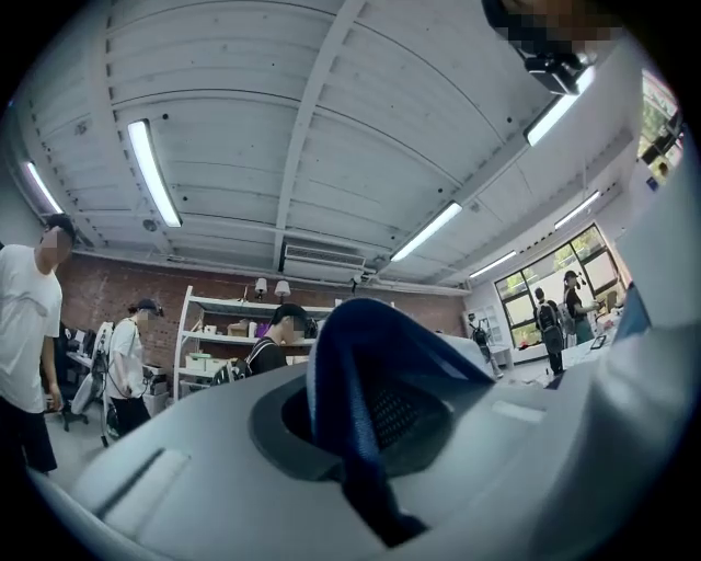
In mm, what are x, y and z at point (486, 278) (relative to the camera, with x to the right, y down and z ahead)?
(4501, -26, 4375)

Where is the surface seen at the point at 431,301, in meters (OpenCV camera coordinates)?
(2.334, 0.613, 4.248)

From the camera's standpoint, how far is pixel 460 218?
2.21 meters

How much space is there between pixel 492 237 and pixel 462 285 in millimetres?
2549

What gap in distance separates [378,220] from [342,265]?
914 millimetres

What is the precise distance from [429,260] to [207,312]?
4.20 m

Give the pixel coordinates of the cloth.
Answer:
(353, 371)

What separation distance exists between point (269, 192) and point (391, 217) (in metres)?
1.56

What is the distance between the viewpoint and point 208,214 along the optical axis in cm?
169.3

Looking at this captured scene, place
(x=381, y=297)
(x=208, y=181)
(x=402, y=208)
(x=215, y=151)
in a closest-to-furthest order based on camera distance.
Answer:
(x=215, y=151), (x=208, y=181), (x=402, y=208), (x=381, y=297)

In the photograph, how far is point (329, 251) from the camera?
7.973 ft

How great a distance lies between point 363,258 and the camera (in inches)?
105.10

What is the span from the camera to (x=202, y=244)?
2.19m

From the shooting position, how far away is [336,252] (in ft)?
8.14

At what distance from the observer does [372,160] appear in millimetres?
1417

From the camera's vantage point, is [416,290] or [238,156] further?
[416,290]

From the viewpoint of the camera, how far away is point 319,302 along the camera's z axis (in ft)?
9.76
